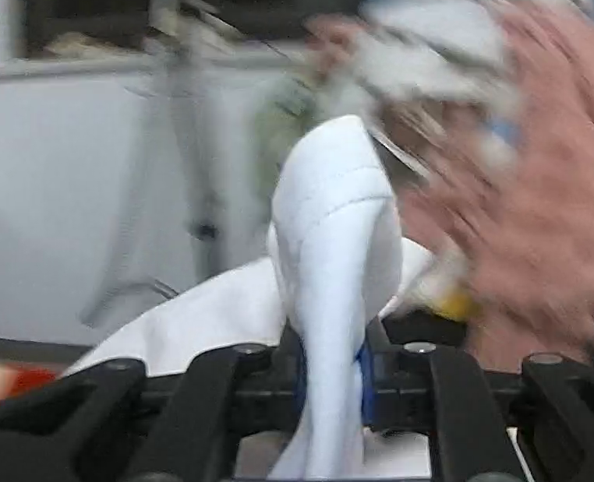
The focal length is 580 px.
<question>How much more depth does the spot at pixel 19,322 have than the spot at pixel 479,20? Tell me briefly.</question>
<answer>0.696 m behind.</answer>
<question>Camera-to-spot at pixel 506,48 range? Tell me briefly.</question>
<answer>Approximately 0.820 m.</answer>
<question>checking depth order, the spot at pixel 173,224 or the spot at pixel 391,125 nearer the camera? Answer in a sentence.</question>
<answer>The spot at pixel 391,125 is closest.</answer>
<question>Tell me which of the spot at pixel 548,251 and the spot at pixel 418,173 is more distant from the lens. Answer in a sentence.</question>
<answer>The spot at pixel 418,173 is the more distant one.</answer>
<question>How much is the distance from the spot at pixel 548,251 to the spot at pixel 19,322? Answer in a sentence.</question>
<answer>I get 1.434 m.</answer>
